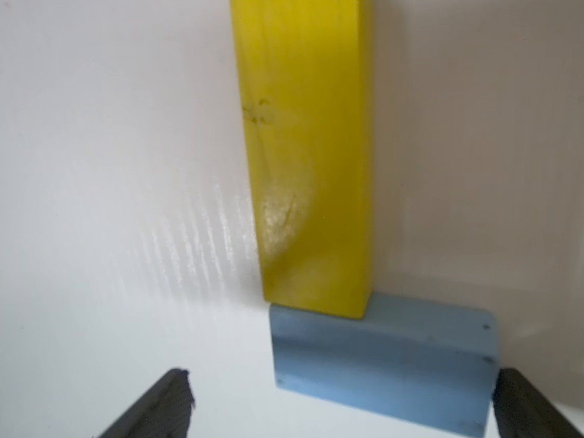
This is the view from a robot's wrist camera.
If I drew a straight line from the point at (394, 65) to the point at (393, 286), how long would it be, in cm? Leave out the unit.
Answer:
5.6
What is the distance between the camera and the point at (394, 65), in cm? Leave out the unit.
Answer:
7.8
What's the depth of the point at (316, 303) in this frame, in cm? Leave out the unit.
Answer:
9.6
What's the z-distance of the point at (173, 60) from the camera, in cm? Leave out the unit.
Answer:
9.4
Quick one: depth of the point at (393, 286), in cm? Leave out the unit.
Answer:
9.8
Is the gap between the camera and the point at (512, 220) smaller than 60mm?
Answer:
Nope.
